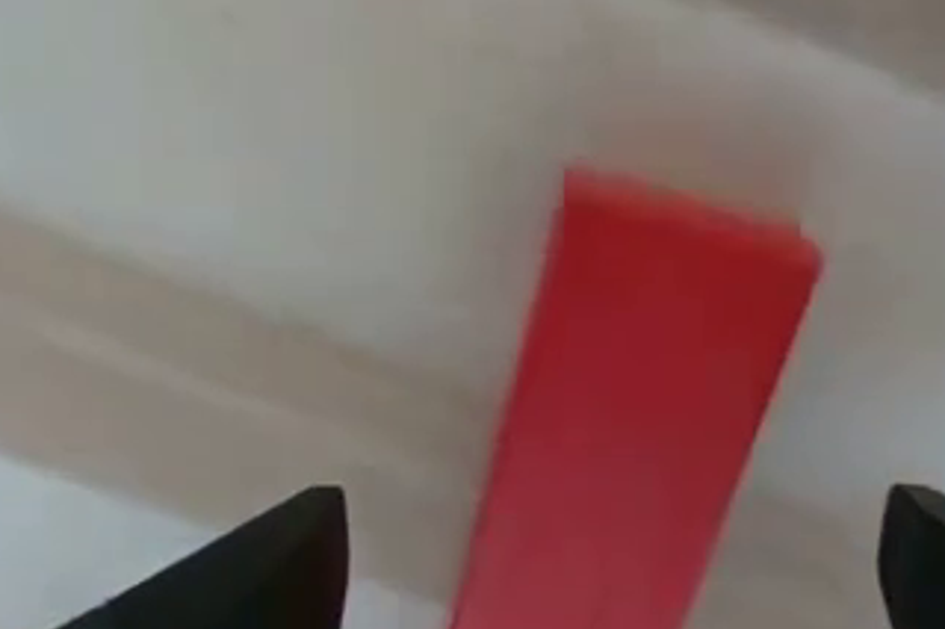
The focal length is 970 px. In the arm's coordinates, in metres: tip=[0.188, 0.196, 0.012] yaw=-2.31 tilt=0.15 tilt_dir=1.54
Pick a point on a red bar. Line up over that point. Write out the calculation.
Red bar: at (612, 524)
Going straight down, the gripper lands at: (621, 473)
Error right in the picture: about 0.000 m
Error up in the picture: about -0.007 m
Picture right, in the arm's axes = (cos(yaw), sin(yaw)) = (cos(-2.31), sin(-2.31)) = (-0.674, -0.739)
Picture up, in the arm's axes = (-sin(yaw), cos(yaw)) = (0.739, -0.674)
Move = error right * picture right + error up * picture up = 0.000 * (-0.674, -0.739) + (-0.007) * (0.739, -0.674) = (-0.005, 0.005) m
Target = tip + move = (0.188, 0.196) + (-0.005, 0.005) = (0.183, 0.201) m
Distance to move = sqrt((-0.005)^2 + 0.005^2) = 0.007 m
Lined up to begin with (within 0.02 m)? 0.007 < 0.02, so yes
